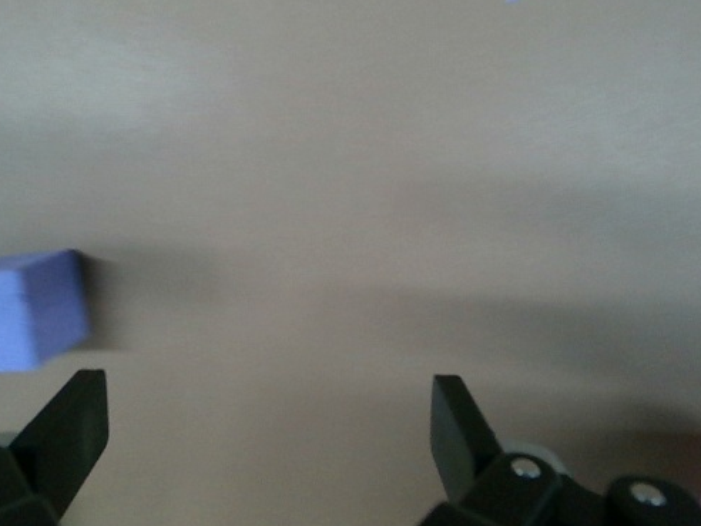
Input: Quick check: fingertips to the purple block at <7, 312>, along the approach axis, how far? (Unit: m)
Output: 0.141 meters
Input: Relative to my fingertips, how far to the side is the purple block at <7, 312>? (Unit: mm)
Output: left by 156 millimeters
